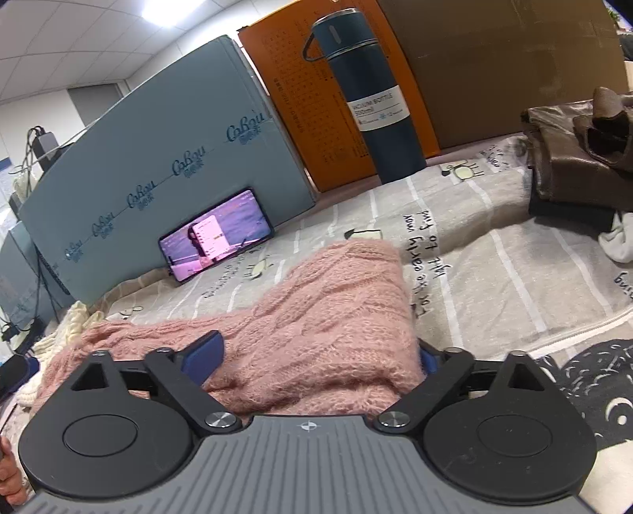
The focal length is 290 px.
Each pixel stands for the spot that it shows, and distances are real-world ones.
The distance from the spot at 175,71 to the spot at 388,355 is 39.1 cm.
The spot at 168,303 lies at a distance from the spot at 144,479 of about 33.8 cm.
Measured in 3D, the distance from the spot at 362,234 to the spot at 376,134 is 15.1 cm.
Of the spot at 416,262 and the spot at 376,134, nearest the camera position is the spot at 416,262.
